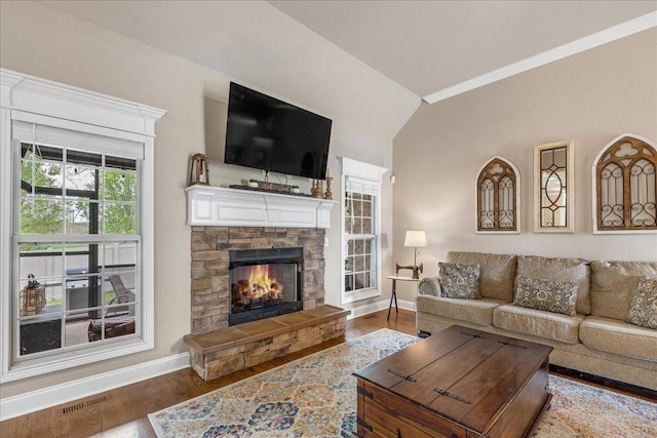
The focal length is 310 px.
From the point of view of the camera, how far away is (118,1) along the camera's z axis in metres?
2.49

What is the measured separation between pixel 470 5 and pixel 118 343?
4334mm

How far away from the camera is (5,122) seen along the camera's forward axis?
2.19 metres

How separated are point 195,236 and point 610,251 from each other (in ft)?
14.3

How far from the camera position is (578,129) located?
361 cm

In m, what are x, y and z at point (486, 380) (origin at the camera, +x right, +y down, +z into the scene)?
(0.90, 0.92, 1.79)

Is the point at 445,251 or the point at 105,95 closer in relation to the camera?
the point at 105,95

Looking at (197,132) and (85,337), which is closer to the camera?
(85,337)

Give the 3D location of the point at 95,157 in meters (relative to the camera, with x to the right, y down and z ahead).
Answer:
(-1.94, -0.51, 2.63)

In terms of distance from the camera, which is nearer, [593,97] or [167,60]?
[167,60]

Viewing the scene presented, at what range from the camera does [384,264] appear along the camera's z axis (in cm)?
529

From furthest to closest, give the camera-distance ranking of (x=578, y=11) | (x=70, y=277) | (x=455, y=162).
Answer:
(x=455, y=162) > (x=578, y=11) > (x=70, y=277)

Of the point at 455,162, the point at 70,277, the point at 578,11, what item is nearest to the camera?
the point at 70,277

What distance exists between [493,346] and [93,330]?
317cm

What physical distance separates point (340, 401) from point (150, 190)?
2.38 metres

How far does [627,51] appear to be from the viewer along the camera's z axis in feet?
10.8

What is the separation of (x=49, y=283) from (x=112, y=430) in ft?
3.92

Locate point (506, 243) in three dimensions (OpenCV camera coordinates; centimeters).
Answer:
(234, 32, 413)

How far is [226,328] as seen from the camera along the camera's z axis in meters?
3.18

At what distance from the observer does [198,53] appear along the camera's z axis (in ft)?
9.98

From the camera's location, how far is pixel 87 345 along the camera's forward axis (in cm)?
254

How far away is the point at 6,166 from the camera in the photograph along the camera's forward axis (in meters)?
2.19

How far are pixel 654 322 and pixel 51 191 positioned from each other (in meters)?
4.99
